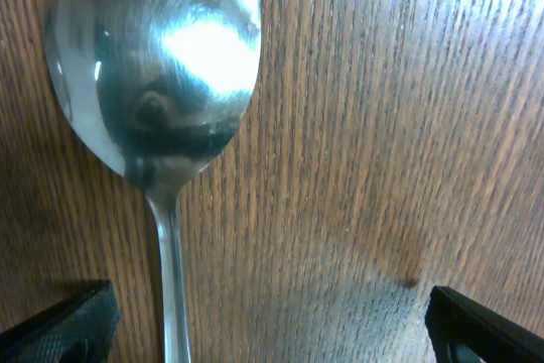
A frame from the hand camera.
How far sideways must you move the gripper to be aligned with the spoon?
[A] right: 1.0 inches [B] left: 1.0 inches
[B] left: 1.0 inches
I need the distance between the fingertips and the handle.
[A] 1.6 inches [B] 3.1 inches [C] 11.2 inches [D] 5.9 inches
[A] 1.6 inches
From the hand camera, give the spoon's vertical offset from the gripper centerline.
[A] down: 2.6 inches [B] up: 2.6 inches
[B] up: 2.6 inches
